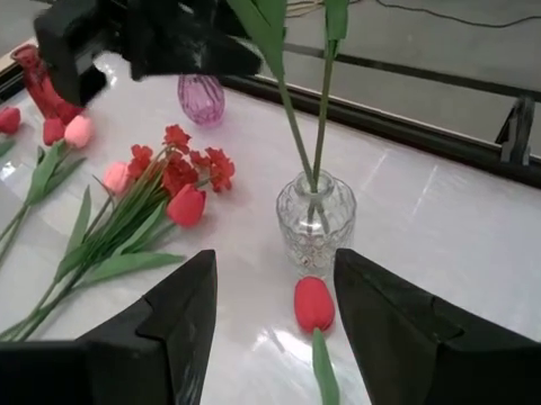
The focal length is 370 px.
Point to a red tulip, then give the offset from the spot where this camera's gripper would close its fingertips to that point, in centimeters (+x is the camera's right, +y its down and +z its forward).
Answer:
[313, 304], offset (3.3, 6.3, 18.9)

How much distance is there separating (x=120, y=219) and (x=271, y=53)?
0.262 m

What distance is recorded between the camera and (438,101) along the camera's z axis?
1.697 metres

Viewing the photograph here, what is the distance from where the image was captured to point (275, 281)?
1.130ft

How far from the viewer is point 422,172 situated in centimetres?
40.3

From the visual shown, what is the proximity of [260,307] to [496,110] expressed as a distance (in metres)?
1.678

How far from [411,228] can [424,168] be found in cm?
8.2

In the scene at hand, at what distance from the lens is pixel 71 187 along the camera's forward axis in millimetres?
459

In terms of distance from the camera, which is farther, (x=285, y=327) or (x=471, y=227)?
(x=471, y=227)

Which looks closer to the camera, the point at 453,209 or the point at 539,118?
the point at 453,209

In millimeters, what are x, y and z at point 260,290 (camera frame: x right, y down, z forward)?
(-10, 83, 340)

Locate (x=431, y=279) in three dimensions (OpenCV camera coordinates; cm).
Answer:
(13.9, 6.8, 32.9)

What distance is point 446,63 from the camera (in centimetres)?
185.8

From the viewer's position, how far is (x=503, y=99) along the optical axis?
1.653m

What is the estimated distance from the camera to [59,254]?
0.394 meters

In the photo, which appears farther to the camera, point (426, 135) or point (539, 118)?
point (539, 118)

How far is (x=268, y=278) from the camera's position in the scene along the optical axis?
0.347 metres

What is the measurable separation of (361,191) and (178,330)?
0.355 m
